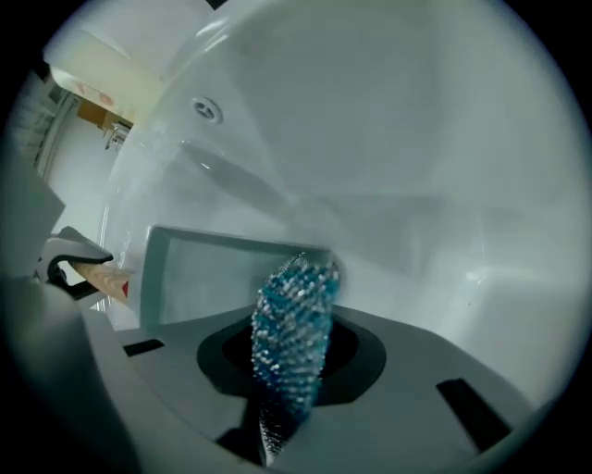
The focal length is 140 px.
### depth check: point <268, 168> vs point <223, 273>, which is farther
Point <223, 273>

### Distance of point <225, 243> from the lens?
14.1 centimetres

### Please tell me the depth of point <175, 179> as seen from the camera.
13.8 centimetres

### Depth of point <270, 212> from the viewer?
16.2 centimetres

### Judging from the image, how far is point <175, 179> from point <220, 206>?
7.1 centimetres

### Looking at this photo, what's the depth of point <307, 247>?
14.6 centimetres

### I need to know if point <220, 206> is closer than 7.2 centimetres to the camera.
No

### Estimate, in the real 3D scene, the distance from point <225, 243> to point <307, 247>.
8.8 centimetres

